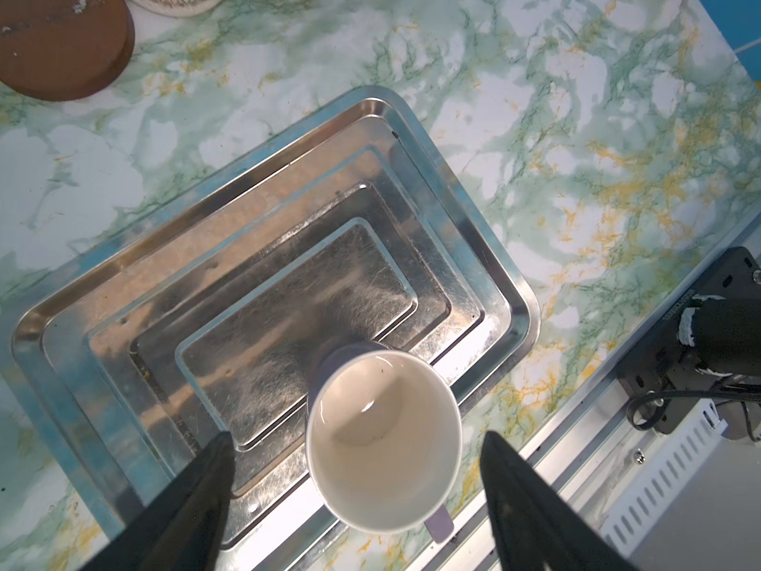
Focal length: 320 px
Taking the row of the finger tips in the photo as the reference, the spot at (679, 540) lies below it.
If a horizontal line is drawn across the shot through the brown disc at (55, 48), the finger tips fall below it.
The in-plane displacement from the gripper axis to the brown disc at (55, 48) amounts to 220 millimeters to the left and 116 millimeters up.
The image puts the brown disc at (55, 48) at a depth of 236 millimeters.
